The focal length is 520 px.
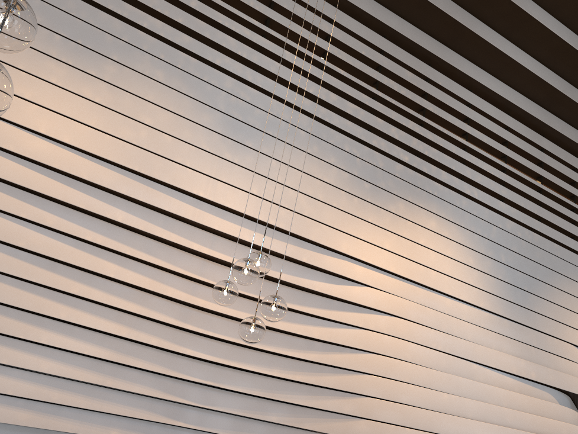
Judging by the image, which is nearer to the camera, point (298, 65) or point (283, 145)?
point (283, 145)

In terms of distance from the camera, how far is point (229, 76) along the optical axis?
14.1 feet

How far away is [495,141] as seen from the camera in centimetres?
576

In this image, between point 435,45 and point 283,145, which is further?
point 435,45

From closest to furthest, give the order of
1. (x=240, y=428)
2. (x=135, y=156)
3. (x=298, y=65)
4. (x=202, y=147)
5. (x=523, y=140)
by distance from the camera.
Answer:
1. (x=135, y=156)
2. (x=202, y=147)
3. (x=240, y=428)
4. (x=298, y=65)
5. (x=523, y=140)

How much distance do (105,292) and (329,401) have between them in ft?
6.53

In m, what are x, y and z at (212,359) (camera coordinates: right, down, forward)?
(-0.61, 1.13, 4.06)

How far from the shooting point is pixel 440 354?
180 inches

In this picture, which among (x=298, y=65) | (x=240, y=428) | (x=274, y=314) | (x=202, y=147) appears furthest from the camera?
(x=298, y=65)

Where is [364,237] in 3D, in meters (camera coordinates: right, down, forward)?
(0.64, 0.18, 4.49)

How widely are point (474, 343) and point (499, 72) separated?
2.90m

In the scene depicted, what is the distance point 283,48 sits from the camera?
4560 millimetres

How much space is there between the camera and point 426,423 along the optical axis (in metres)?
4.16

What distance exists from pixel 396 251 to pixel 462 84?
223cm

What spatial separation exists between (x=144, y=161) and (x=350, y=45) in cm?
240

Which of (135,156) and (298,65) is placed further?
(298,65)

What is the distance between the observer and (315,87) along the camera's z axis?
4628mm

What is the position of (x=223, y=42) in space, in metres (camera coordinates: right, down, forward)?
(-0.52, -1.36, 4.28)

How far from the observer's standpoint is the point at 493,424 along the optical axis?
173 inches

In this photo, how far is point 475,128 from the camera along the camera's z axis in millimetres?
5795

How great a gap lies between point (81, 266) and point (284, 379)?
1908 millimetres

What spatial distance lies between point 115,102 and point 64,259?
44.9 inches

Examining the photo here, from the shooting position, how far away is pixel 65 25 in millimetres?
3677
